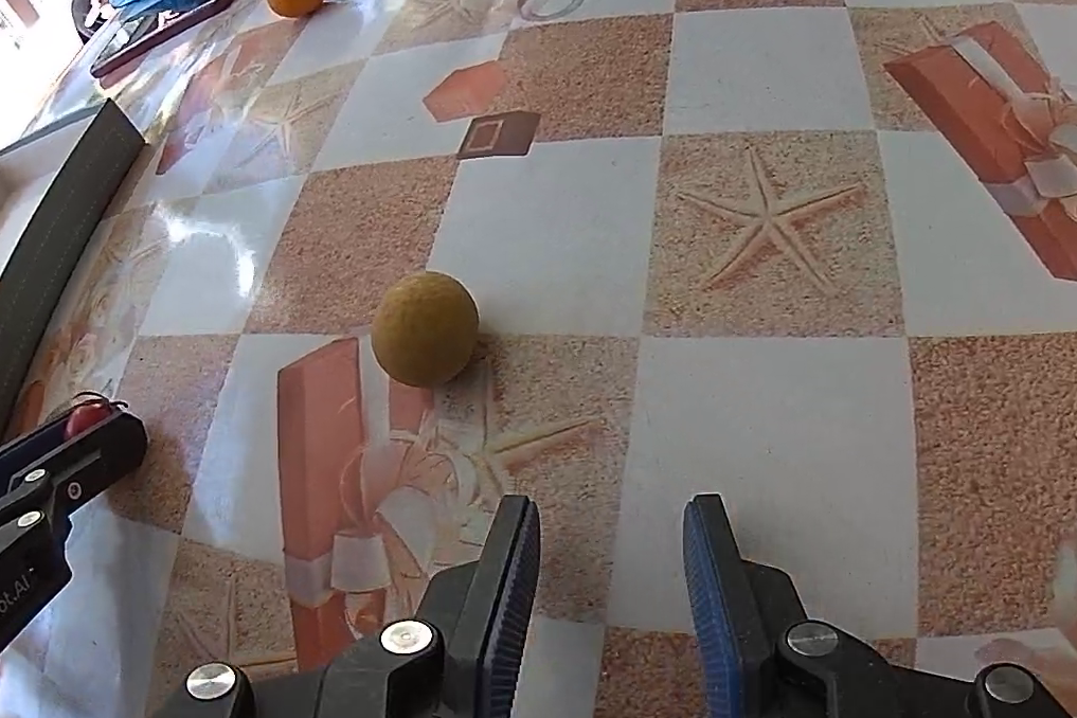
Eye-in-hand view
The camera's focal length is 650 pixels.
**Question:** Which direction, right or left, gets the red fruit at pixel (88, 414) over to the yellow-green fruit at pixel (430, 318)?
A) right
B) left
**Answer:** A)

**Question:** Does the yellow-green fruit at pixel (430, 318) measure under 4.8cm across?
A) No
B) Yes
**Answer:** B)

